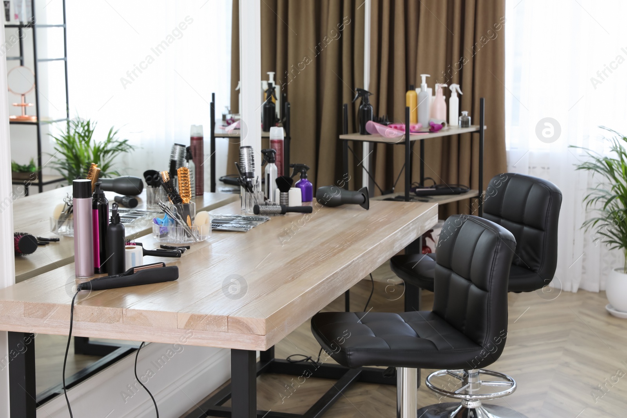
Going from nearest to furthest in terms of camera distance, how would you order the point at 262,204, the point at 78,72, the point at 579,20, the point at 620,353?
the point at 78,72 → the point at 262,204 → the point at 620,353 → the point at 579,20

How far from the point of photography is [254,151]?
2918 millimetres

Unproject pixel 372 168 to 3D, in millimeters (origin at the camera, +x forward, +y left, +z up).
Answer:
(4168, -376, 255)

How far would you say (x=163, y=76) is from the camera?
7.12 feet

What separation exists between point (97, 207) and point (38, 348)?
1.61 ft

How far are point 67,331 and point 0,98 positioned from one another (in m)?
0.57

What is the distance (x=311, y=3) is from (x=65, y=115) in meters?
2.52

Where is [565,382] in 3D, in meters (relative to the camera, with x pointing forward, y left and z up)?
(2.62, -1.00, -0.69)

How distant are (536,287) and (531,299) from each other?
58.4 inches

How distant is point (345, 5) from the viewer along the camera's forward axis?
3.98m

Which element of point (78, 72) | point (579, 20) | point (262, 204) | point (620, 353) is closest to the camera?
point (78, 72)

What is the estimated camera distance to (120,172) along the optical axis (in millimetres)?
2025

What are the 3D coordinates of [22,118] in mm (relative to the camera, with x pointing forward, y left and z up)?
(1627, 720, 225)

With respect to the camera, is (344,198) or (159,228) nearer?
(159,228)

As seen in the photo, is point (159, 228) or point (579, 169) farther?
point (579, 169)

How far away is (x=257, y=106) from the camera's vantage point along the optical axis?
9.53ft

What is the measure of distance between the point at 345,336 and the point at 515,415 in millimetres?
1037

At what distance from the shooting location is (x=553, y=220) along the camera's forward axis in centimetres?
232

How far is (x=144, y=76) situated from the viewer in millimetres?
2043

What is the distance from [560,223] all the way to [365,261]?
2.33 meters

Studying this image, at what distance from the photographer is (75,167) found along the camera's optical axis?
5.96ft

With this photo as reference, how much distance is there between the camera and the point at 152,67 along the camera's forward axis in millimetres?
2088
